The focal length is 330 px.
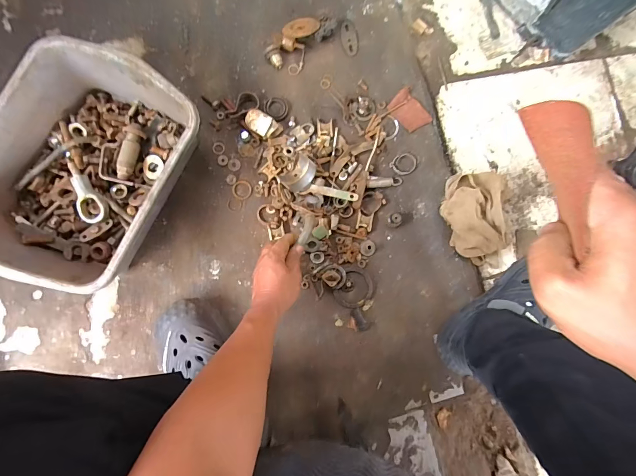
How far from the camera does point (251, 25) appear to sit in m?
0.614

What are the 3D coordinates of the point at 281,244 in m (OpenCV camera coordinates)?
(-0.055, 0.010, 0.504)

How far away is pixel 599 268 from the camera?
0.166 m

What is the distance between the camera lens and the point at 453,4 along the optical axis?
0.668m

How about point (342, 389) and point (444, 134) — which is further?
point (444, 134)

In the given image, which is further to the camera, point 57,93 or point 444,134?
point 444,134

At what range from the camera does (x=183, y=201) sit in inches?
23.42

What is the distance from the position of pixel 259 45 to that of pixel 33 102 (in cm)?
36.7

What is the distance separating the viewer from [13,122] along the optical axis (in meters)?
0.476

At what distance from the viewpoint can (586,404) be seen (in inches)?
12.92

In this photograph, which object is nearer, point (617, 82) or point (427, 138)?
point (427, 138)

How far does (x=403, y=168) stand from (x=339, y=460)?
0.482 meters

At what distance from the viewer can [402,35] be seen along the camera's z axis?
63.9 cm

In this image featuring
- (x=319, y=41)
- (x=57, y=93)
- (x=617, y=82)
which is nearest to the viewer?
(x=57, y=93)

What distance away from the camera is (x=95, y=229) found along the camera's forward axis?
0.535m

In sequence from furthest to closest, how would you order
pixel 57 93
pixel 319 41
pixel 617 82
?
pixel 617 82 > pixel 319 41 > pixel 57 93

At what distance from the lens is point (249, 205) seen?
604 millimetres

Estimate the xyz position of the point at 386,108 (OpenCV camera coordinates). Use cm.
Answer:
(12.8, -24.4, 62.7)

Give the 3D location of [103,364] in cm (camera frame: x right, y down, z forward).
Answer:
(-36.1, 21.3, 56.1)

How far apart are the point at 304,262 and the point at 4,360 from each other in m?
0.516

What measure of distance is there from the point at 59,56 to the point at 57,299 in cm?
37.9

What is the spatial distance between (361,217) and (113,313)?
18.19 inches

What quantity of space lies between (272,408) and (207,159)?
452mm
